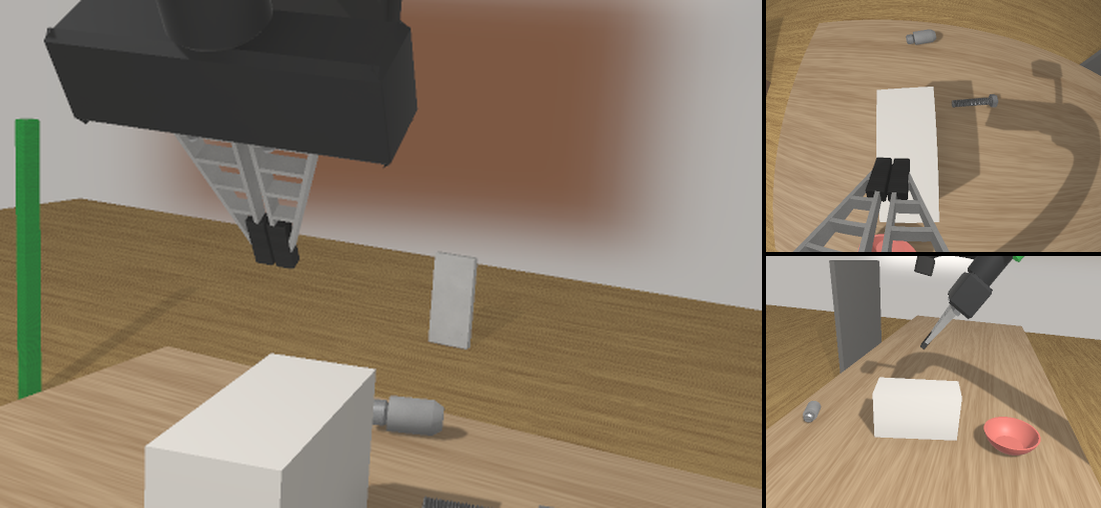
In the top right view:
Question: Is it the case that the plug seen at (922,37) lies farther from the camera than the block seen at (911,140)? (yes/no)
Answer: Yes

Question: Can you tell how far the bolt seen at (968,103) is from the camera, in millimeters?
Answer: Roughly 262 mm

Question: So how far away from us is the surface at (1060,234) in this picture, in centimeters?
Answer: Roughly 24.4 cm

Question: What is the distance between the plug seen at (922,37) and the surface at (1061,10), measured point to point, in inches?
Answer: Roughly 93.3 in

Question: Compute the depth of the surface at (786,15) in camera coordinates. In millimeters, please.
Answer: Roughly 1246 mm

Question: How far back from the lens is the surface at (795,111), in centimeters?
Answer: Roughly 25.9 cm

